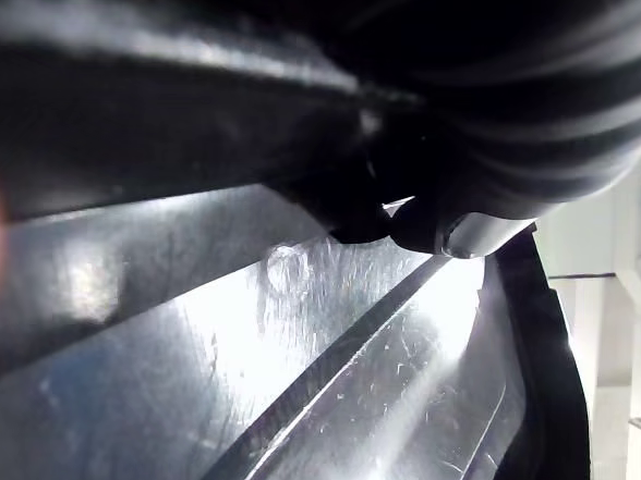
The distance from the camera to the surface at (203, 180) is 70 mm.
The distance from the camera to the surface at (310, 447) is 89 mm.
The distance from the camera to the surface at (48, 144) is 47 mm.
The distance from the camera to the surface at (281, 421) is 84 mm.
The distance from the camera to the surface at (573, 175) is 64 mm.
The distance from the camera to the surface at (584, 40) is 48 mm.
